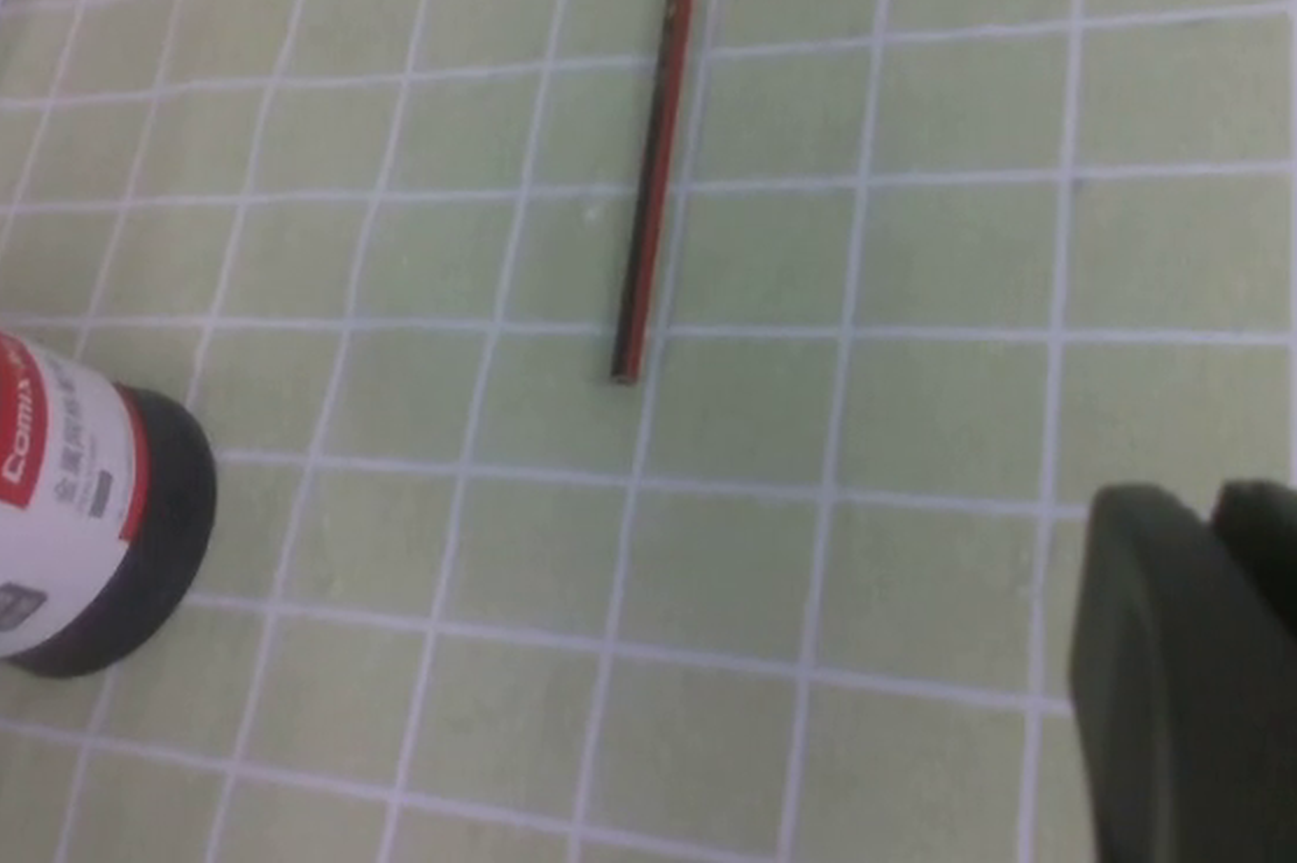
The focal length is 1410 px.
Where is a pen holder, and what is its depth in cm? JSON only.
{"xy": [52, 490], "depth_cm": 34.1}
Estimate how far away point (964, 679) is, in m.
0.29
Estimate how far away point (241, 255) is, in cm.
41.7
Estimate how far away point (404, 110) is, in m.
0.41
